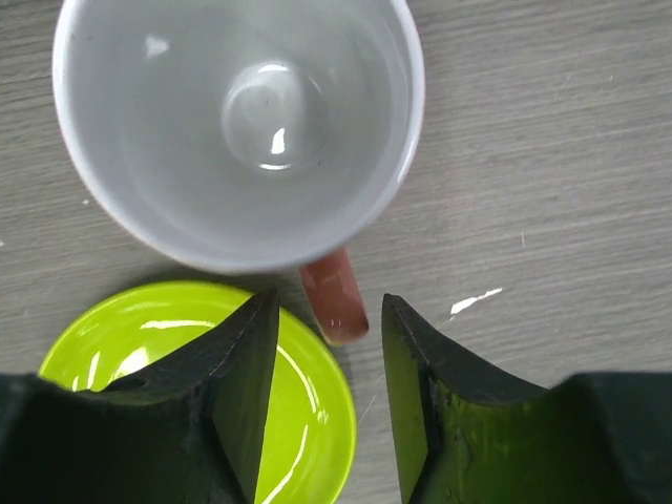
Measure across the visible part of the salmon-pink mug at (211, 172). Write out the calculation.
Real size ≈ 7.3 cm
Edge pixels: (79, 172), (405, 172)
Apparent size = 405 - 79 = 326 px
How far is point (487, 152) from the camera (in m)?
0.206
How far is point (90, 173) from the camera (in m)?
0.100
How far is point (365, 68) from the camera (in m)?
0.117
